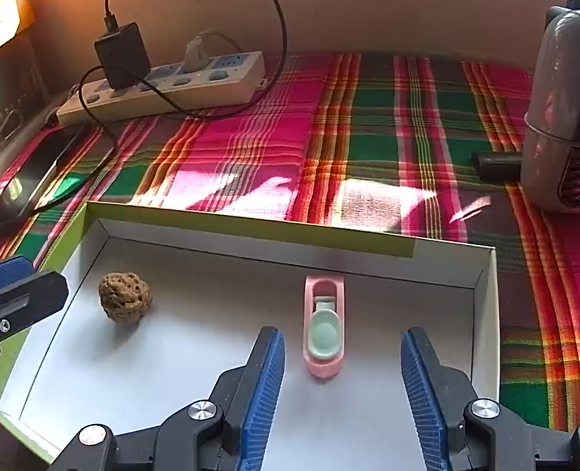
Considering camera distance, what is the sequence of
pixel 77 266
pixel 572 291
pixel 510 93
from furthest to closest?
pixel 510 93 > pixel 77 266 > pixel 572 291

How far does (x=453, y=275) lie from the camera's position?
17.2 cm

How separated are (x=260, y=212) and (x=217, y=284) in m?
0.058

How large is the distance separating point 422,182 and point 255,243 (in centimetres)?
11.9

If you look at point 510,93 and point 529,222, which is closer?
point 529,222

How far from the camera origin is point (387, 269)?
18.3 cm

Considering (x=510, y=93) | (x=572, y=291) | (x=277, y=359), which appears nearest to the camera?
(x=277, y=359)

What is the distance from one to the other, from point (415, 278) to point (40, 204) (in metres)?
0.328

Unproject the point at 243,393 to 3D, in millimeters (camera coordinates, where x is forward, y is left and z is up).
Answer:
(85, 12, -38)

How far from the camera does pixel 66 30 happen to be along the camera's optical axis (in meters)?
0.428

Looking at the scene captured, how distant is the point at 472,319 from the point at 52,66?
0.647 m

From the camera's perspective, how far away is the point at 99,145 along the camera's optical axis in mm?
349

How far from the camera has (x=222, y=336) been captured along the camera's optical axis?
185 mm

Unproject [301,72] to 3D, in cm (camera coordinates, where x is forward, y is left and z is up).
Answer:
(37.2, -0.9, 17.3)

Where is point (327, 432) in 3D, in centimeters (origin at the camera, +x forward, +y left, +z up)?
(14.7, -1.4, -8.5)

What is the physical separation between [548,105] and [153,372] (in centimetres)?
25.3

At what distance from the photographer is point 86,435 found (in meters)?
0.068

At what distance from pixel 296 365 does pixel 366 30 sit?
36.7 centimetres

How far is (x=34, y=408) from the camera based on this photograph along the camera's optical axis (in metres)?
0.169

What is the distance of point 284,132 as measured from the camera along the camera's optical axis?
0.982ft

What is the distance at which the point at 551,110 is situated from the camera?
0.157 meters

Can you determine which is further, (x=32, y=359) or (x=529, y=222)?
(x=529, y=222)

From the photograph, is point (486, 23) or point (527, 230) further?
point (486, 23)
